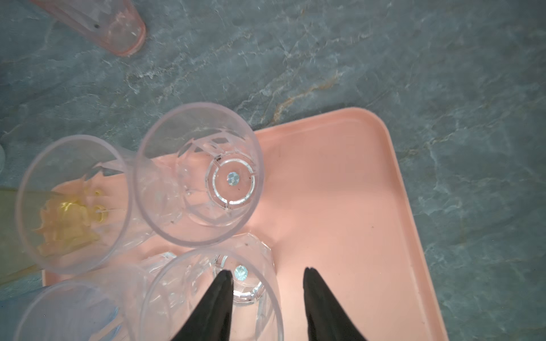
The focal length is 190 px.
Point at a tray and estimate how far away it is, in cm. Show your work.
Location: (332, 218)
Edges: (273, 258), (412, 218)
Size in pixels = sqrt((412 - 273)**2 + (258 - 218)**2) = 145 px
True size ~ 13.5 cm
Distance = focal length * true size / size in pixels = 190 * 13.5 / 145 = 17.7 cm
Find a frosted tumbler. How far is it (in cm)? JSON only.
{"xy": [262, 308], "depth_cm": 19.0}
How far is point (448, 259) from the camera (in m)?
0.181
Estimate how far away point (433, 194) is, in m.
0.188
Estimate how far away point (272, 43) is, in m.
0.222
